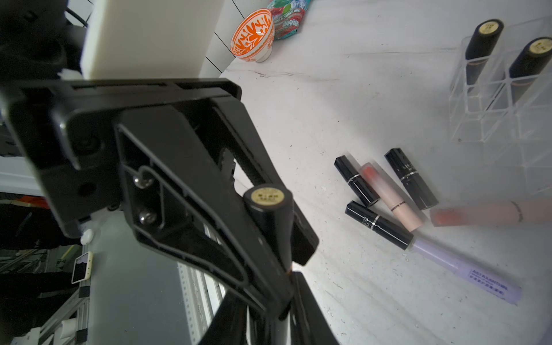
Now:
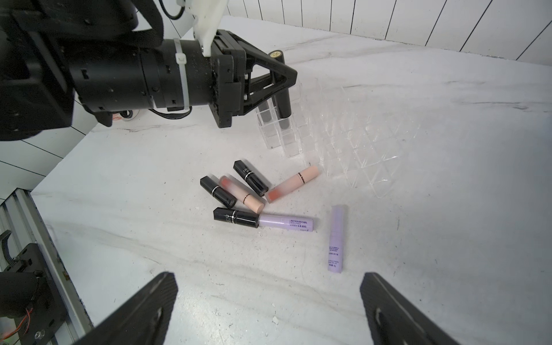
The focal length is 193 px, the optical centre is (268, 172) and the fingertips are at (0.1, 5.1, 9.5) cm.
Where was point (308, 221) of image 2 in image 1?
[510, 287]
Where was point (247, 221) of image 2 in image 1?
[394, 238]
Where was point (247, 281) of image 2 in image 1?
[374, 303]
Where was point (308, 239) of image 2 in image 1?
[494, 307]
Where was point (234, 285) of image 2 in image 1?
[356, 297]
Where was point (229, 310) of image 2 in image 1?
[345, 319]
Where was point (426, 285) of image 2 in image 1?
out of view
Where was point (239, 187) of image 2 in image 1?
[390, 187]
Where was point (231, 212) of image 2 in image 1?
[371, 215]
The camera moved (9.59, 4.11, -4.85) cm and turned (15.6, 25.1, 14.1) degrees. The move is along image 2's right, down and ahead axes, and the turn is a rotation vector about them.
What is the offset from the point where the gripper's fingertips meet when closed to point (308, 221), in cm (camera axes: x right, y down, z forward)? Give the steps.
Match in image 1: (510, 287)
Lens distortion: small
Corrected for the turn = (510, 287) rotated by (-15.6, -25.1, -14.1) degrees = (399, 267)
Shift in x = 399 − 308 = 91 px
Pixels from centre = 399 − 268 = 131 px
Depth = (focal length × move right − pixels from centre × move ahead) / shift = (193 × 9.59 − 131 × (-4.85)) / 91 = (1850.87 − (-635.35)) / 91 = 2486.22 / 91 = 27.3 cm
Right of the camera ≈ 5.7 cm
Down from the camera ≈ 6.4 cm
Offset = (right, down, depth) − fingertips = (5.7, 6.4, 27.3) − (0.1, 5.1, 9.5) = (5.6, 1.3, 17.8) cm
Is that point where the fingertips would close? no
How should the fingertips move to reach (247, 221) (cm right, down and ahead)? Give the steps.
Match in image 1: (394, 238)
Lens distortion: small
Corrected for the turn = (394, 238) rotated by (-15.6, -25.1, -14.1) degrees = (319, 263)
Shift in x = 319 − 247 = 72 px
Pixels from centre = 319 − 268 = 51 px
Depth = (focal length × move right − pixels from centre × move ahead) / shift = (193 × 9.59 − 51 × (-4.85)) / 72 = (1850.87 − (-247.35)) / 72 = 2098.22 / 72 = 29.1 cm
Right of the camera ≈ -3.1 cm
Down from the camera ≈ 6.9 cm
Offset = (right, down, depth) − fingertips = (-3.1, 6.9, 29.1) − (0.1, 5.1, 9.5) = (-3.2, 1.8, 19.6) cm
Is that point where the fingertips would close? no
